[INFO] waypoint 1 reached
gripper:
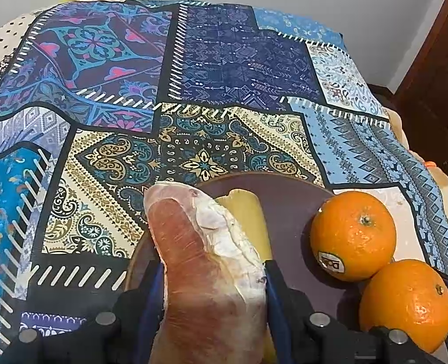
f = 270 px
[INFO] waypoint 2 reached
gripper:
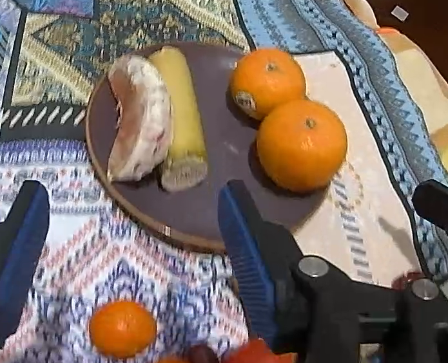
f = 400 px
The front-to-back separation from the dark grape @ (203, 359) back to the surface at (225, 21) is 19 cm.
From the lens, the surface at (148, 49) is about 33 cm away.
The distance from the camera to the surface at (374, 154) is 36 cm.
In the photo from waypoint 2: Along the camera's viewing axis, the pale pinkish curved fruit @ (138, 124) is 24 cm out.
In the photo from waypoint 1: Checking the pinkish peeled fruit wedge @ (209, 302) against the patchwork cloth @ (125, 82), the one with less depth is the pinkish peeled fruit wedge.
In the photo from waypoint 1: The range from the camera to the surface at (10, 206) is 14 cm.
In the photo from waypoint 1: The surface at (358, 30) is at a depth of 134 cm.
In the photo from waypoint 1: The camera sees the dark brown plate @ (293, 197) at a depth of 20 cm.
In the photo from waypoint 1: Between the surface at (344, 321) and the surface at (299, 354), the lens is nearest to the surface at (299, 354).
